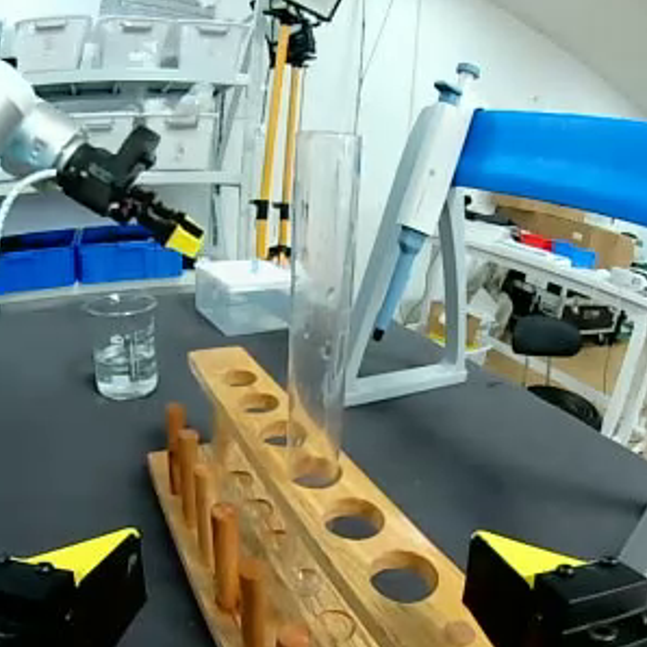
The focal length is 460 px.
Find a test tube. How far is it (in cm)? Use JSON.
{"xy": [326, 161], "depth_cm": 13.1}
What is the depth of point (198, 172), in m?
1.612
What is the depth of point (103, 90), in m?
1.546
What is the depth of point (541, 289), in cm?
292.6
